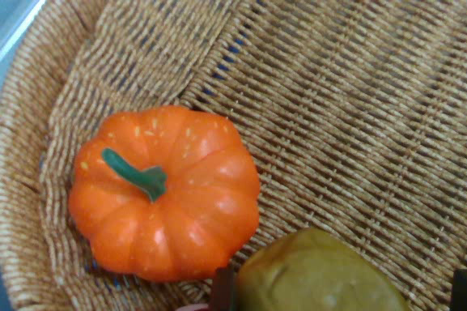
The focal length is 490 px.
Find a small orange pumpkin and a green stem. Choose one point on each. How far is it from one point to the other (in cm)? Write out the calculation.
Small orange pumpkin: pixel (163, 200), depth ≈ 19.5 cm
Green stem: pixel (150, 180), depth ≈ 19.2 cm
Difference in the image plane ≈ 0.9 cm
Depth difference = 19.5 - 19.2 = 0.3 cm
Total distance = √(difference in the image plane² + depth difference²) = √(0.9² + 0.3²) = 0.9 cm
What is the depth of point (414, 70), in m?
0.257
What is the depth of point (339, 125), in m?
0.253
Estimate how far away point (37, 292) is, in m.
0.185
